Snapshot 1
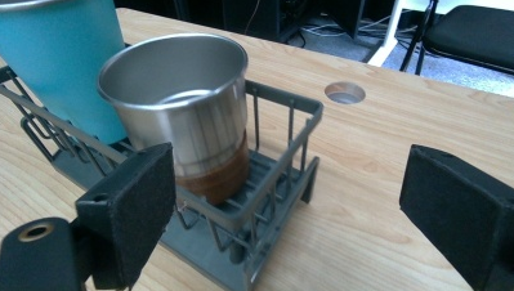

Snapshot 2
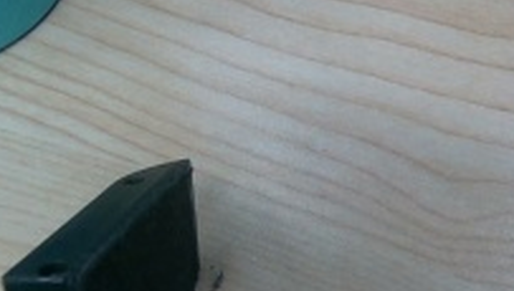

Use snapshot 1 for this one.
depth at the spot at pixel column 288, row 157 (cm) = 13.7
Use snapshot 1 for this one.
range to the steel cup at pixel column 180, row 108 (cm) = 12.4
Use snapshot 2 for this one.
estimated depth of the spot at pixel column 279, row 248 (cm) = 10.5
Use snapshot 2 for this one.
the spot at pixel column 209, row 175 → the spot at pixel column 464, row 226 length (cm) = 5.2
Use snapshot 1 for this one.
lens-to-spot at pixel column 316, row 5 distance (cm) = 198.8
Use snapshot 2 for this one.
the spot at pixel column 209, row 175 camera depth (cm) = 11.6
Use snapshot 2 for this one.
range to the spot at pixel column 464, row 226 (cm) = 10.0
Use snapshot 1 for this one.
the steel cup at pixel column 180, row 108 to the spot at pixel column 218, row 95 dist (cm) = 1.8
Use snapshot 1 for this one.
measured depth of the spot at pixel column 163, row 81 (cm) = 19.1
